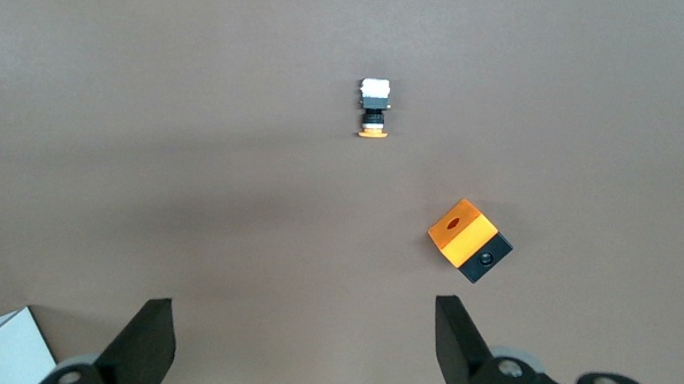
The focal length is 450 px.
1. Measuring in pixels up from the bottom edge of the photo, is the orange block located at <466, 234> at a lesser height than the yellow-capped switch located at <374, 108>?
yes
2. If the orange block located at <466, 234> slid straight toward the gripper, which way would it move across this image, right or left?
left
